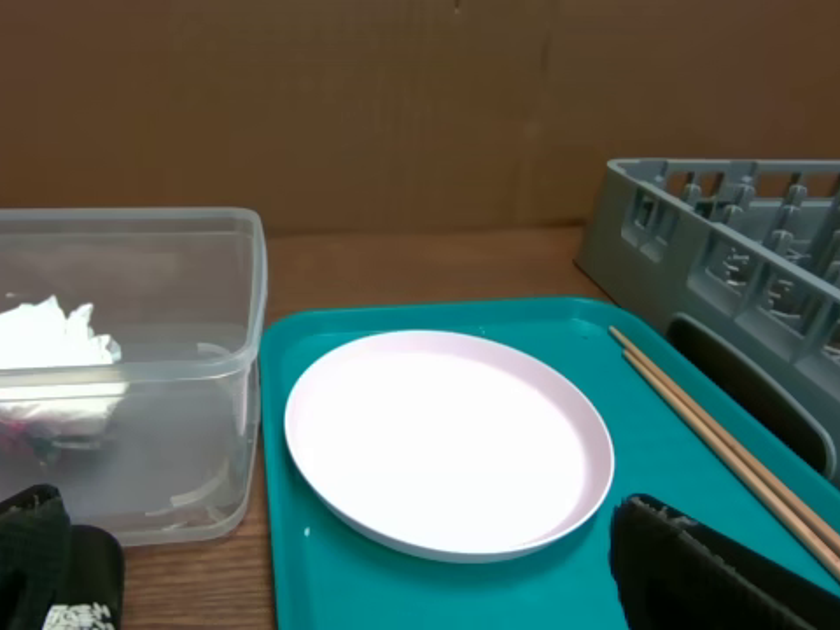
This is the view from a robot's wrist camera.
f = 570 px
Give me the side offset to the pale plate near (452, 447), measured from the fingertips. Use cm.

right by 6.4 cm

Is 30 cm more than the distance from the fingertips to the teal tray near (350, 585)? Write 1 for yes and 0 for no.

1

what sideways move puts the gripper in line with the white napkin near (28, 338)? Use cm.

left by 18.2 cm

